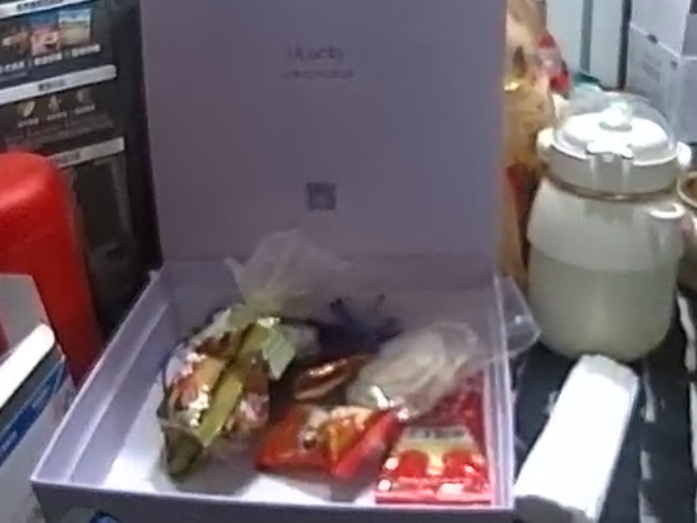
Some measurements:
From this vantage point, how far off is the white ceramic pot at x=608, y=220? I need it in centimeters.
Looks like 45.7 cm.

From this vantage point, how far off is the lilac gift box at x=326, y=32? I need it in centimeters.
Looks like 45.2 cm.

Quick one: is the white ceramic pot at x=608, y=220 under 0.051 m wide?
no

